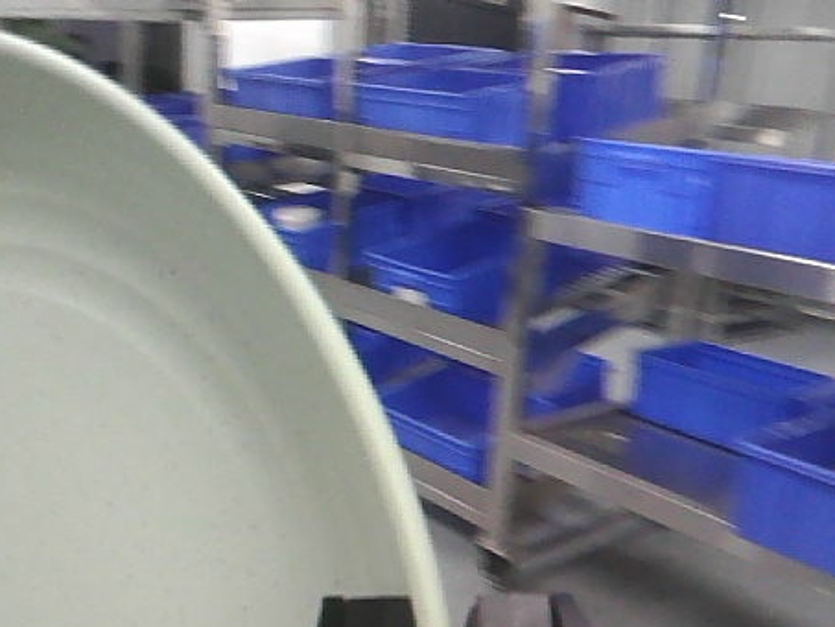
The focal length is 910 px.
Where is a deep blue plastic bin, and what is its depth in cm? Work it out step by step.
Location: (646, 185)
Edges: (577, 180), (712, 195)
Size in pixels = sqrt((712 - 577)^2 + (195 - 180)^2) = 136 px
True size ≈ 29.2 cm
Depth = focal length * true size / size in pixels = 910 * 29.2 / 136 = 195.4 cm
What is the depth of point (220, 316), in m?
0.13
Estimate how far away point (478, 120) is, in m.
2.14
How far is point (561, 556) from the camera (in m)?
2.29
